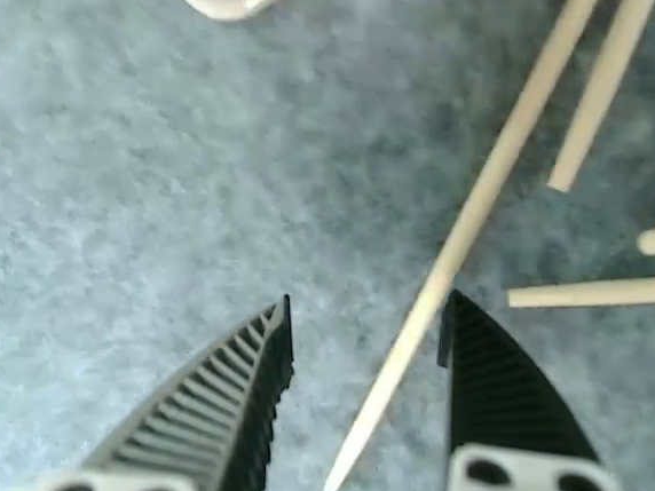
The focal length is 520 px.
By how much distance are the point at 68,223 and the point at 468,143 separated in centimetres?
14.9

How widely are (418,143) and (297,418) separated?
10.8 cm

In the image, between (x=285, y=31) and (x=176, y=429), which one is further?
(x=285, y=31)

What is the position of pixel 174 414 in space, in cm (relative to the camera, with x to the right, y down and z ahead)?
(-2.7, 3.0, 9.2)

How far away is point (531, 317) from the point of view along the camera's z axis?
0.509ft

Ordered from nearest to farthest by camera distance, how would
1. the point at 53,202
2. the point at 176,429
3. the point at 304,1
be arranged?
1. the point at 176,429
2. the point at 304,1
3. the point at 53,202

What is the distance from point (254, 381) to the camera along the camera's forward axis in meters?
0.101

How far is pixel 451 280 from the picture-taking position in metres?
0.159

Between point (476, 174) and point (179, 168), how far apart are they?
10.0 centimetres

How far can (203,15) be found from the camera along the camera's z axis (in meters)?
0.163

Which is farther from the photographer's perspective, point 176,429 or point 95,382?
point 95,382

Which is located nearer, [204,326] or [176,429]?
[176,429]

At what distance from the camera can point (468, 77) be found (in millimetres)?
148

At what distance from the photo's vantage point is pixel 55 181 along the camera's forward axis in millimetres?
196

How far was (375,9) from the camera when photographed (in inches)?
5.91

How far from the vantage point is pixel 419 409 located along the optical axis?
176mm

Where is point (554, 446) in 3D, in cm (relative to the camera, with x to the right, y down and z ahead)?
(3.7, 3.2, 8.3)

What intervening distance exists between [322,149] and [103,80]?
0.082 meters

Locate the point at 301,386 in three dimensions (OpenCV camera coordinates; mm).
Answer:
(-9, 51, 187)

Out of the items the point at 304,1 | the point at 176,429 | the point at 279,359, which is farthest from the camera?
the point at 304,1

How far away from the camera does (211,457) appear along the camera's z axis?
0.083 m

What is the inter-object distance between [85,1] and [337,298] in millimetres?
131

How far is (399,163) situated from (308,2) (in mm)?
54
